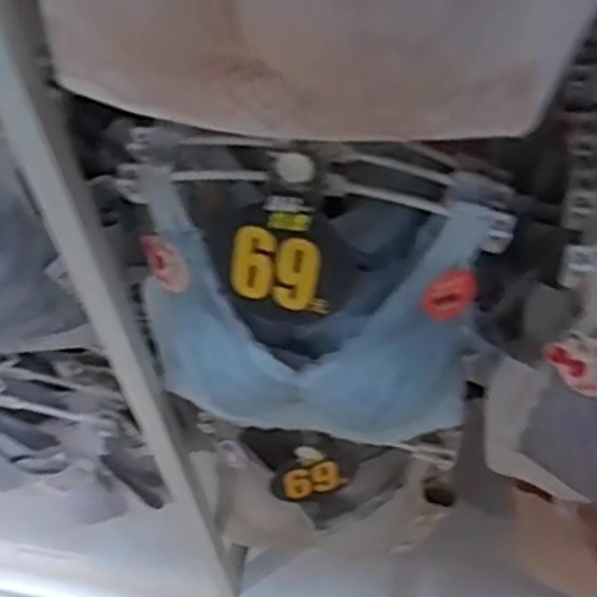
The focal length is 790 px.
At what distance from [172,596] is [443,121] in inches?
45.52

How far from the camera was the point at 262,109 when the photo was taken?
15.85 inches

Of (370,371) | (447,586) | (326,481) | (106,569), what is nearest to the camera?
(370,371)

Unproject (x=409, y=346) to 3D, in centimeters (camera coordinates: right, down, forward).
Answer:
(7.9, 3.5, 56.3)

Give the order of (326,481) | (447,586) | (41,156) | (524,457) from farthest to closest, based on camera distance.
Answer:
1. (447,586)
2. (326,481)
3. (524,457)
4. (41,156)

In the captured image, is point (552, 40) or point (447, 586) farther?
point (447, 586)

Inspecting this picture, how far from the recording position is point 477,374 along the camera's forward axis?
66.1 centimetres

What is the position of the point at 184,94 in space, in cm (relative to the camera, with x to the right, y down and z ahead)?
(-5.7, -10.1, 40.4)

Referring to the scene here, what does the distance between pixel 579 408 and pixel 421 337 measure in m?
0.118

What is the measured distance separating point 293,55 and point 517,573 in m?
0.915

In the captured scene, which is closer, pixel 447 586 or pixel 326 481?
pixel 326 481

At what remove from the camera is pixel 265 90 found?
0.388 m

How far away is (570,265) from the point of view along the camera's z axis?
0.479 metres

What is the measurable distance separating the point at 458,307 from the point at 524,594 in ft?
2.214

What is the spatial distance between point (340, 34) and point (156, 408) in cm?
46.2

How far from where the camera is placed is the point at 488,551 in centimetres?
107.7

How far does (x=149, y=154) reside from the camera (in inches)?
22.96

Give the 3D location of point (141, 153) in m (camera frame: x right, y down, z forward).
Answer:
(-0.114, -0.104, 0.582)

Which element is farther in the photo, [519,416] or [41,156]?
[519,416]

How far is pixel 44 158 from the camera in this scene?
492mm

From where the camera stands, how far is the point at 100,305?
60.1 cm

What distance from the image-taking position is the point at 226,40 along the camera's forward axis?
35.5cm

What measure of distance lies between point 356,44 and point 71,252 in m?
0.301
